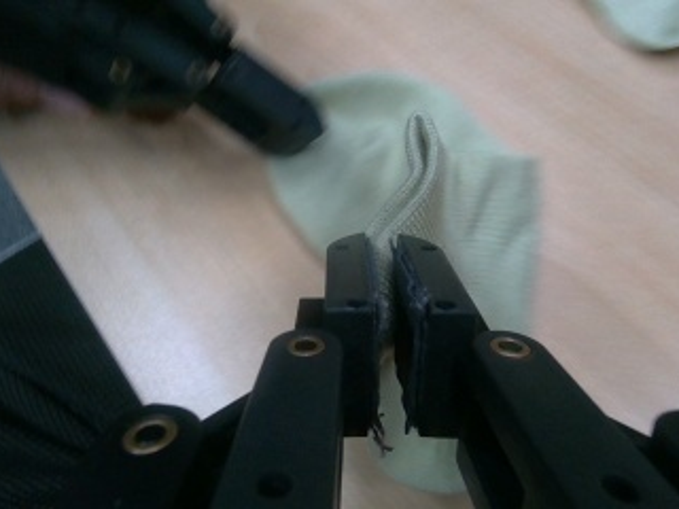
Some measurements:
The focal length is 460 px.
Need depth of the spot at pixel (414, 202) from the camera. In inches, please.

Approximately 4.8 inches.

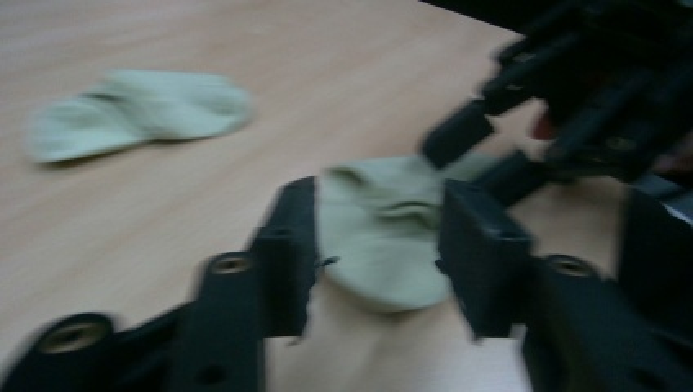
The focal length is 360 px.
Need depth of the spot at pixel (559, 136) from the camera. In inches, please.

Approximately 5.7 inches.

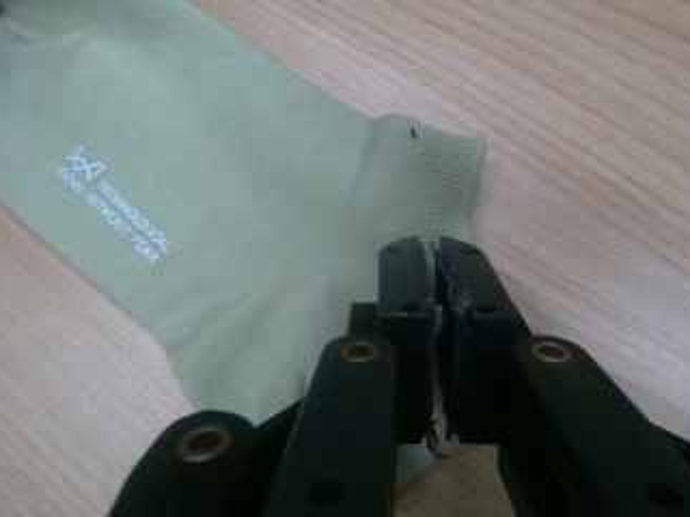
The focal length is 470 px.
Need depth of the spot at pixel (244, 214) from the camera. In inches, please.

Approximately 4.9 inches.

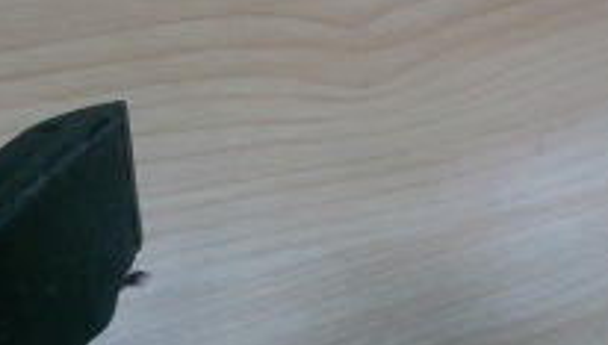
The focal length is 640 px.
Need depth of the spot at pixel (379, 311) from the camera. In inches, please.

Approximately 5.5 inches.

